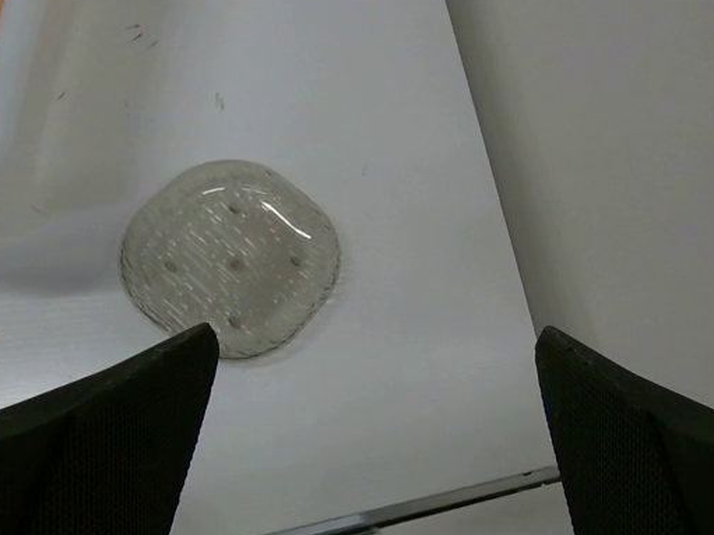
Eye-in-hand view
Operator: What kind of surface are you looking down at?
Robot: It is a smooth white surface with a few small dark scuff marks.
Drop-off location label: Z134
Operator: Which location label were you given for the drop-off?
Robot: Z134
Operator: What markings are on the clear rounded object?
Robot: Small dark dots and fine pale lines
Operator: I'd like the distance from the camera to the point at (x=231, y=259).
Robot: It's 0.416 m away.
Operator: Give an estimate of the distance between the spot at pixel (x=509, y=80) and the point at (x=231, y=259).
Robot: approx 0.293 m
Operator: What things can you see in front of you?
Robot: A clear rounded disc-like object, a white surface and two dark gripper fingers
